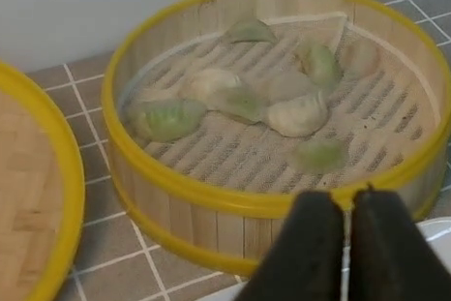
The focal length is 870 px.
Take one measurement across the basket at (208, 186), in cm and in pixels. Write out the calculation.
Real size ≈ 25.9 cm
Edge pixels: (111, 171), (446, 62)
Size in pixels = √((446 - 111)² + (171 - 62)²) = 352 px
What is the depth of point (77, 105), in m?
0.716
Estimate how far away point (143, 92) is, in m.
0.684
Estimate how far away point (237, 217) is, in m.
0.550
